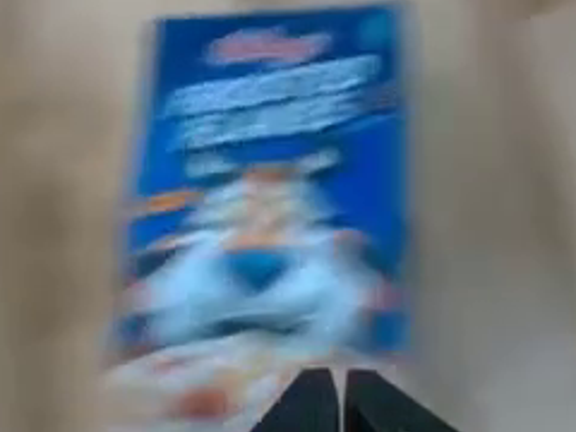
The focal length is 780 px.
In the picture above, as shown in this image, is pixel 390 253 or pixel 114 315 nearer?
pixel 390 253

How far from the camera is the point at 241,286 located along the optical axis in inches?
7.61

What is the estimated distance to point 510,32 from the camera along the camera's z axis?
0.25 metres

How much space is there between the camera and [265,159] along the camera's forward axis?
205 mm

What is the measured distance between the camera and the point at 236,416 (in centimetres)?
18.3

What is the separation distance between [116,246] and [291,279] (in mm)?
82

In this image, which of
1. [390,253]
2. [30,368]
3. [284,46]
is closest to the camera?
[390,253]

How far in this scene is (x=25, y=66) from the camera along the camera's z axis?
0.924ft

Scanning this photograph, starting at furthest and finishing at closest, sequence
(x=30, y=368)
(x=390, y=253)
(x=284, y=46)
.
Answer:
(x=30, y=368)
(x=284, y=46)
(x=390, y=253)

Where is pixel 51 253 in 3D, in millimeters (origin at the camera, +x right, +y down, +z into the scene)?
(-78, 12, 254)

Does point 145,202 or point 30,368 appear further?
point 30,368

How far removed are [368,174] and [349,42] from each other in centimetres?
3.9

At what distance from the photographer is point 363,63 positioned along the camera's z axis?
209 millimetres

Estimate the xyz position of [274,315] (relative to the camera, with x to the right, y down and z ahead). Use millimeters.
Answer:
(-3, 24, 189)

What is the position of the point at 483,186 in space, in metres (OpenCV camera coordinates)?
(0.058, -0.009, 0.234)

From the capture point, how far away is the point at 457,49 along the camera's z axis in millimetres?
251

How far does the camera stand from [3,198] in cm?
26.5

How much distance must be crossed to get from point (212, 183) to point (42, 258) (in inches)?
3.23

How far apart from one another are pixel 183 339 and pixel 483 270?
0.09 metres

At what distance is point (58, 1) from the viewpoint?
0.29 metres

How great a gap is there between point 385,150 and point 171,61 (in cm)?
6.6

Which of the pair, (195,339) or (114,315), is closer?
(195,339)

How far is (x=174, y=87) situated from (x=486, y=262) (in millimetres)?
102
